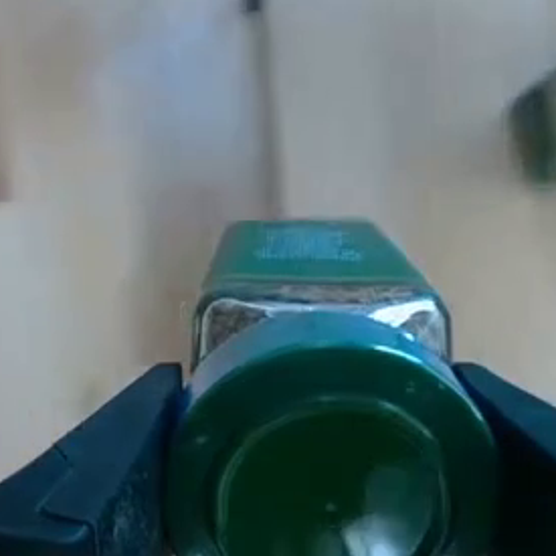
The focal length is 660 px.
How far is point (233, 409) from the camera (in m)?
0.078
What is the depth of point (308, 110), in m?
0.270
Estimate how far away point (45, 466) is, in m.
0.070
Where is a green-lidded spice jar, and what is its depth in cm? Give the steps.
Pixel: (328, 449)
Opposite edges: (176, 430), (490, 430)
Apparent size = 490 − 176 = 314 px
Actual size ≈ 3.8 cm
Distance from the camera = focal length × actual size ÷ apparent size = 660 × 3.8 ÷ 314 = 8.0 cm
